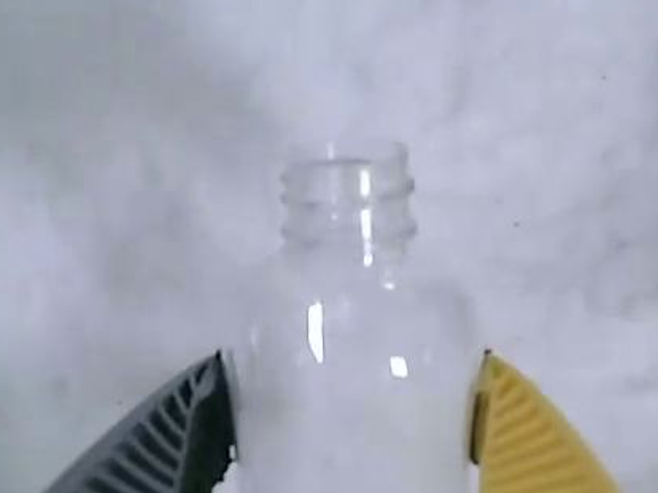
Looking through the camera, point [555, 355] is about 192 mm away.
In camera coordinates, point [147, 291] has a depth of 184 mm.
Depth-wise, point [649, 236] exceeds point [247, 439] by 58 mm.
